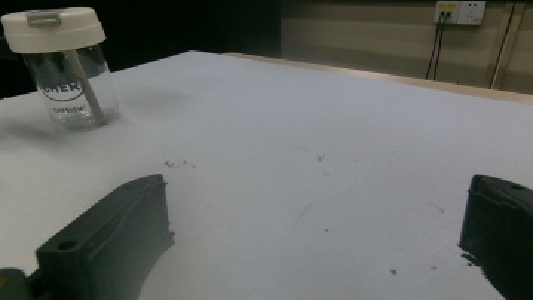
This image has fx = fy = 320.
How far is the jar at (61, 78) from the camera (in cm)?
31.5
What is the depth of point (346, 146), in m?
0.295
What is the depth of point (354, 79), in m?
0.454
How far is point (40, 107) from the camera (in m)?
0.424
